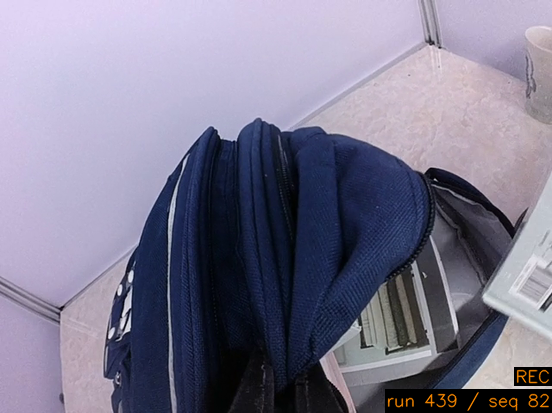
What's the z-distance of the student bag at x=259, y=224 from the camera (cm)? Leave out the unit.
9.4
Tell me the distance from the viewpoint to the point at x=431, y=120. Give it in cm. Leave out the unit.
45.9
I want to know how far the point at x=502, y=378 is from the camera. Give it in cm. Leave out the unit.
21.8
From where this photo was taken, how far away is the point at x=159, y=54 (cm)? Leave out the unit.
42.9
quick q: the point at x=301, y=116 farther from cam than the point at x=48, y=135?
Yes
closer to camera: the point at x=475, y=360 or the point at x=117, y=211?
point at x=475, y=360
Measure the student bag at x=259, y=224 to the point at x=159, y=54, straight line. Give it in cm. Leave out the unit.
46.0
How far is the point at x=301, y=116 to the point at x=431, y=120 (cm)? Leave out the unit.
26.9
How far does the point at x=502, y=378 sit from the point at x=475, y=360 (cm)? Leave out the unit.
7.1
